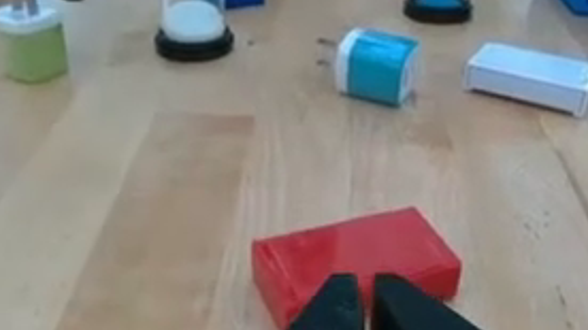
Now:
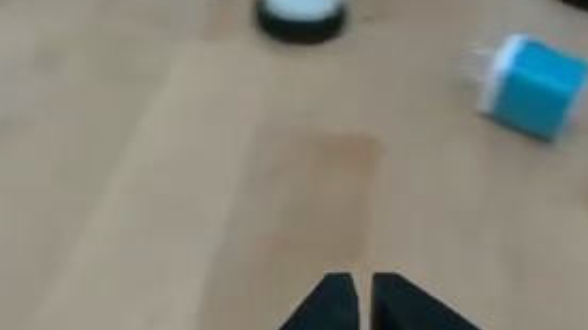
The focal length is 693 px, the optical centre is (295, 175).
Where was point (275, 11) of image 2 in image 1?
[171, 36]
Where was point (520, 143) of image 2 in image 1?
[374, 110]
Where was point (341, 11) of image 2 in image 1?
[228, 34]
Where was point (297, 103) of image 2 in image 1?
[189, 99]
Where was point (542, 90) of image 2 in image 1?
[379, 64]
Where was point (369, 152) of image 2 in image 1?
[247, 124]
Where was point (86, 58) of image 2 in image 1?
[13, 84]
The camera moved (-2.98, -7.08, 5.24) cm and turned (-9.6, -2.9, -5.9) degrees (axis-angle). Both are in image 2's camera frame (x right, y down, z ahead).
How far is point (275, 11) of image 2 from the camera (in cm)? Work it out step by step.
Same point in image 1: (171, 36)
Lens distortion: small
With the camera's turn undone = (171, 36) rotated by (9.6, 2.9, 5.9) degrees = (223, -99)
Parallax in y = -99 − 11 = -110 px
Pixels from centre = -99 − 175 = -274 px
Depth = (focal length × move down − pixels from centre × move ahead) / parallax = (693 × (-7.08) − (-274) × 5.24) / (-110) = (-4906.44 − (-1435.76)) / (-110) = -3470.68 / (-110) = 31.6 cm
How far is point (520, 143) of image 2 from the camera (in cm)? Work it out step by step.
Same point in image 1: (374, 110)
Lens distortion: small
With the camera's turn undone = (374, 110) rotated by (9.6, 2.9, 5.9) degrees = (425, 0)
Parallax in y = 0 − 143 = -143 px
Pixels from centre = 0 − 175 = -175 px
Depth = (focal length × move down − pixels from centre × move ahead) / parallax = (693 × (-7.08) − (-175) × 5.24) / (-143) = (-4906.44 − (-917)) / (-143) = -3989.44 / (-143) = 27.9 cm
